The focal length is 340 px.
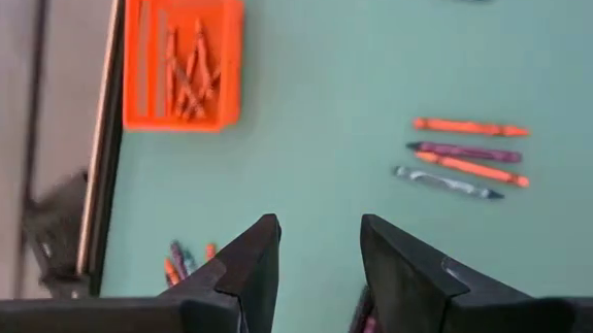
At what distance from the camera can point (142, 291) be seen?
1.289 feet

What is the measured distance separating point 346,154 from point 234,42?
0.502 feet

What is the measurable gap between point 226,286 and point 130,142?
39.0 centimetres

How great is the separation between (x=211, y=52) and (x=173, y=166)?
13.6 centimetres

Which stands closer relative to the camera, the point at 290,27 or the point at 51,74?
the point at 290,27

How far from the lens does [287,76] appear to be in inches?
13.72

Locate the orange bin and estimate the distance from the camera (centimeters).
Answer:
[184,56], 37.1 centimeters

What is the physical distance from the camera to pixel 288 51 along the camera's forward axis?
0.346 m

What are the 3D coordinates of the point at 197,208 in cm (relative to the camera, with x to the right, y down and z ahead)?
(-11.3, 4.8, 37.7)

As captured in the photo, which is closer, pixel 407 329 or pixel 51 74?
pixel 407 329

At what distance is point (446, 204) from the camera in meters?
0.312

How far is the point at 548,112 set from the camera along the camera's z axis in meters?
0.293

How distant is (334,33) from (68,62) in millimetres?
1472

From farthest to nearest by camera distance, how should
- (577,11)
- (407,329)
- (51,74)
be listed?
(51,74), (577,11), (407,329)

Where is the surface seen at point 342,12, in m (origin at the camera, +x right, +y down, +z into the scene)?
(0.045, -0.151, 0.332)

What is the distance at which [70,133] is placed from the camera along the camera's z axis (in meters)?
1.386

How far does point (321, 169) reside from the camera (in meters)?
0.342

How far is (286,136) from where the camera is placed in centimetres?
35.2
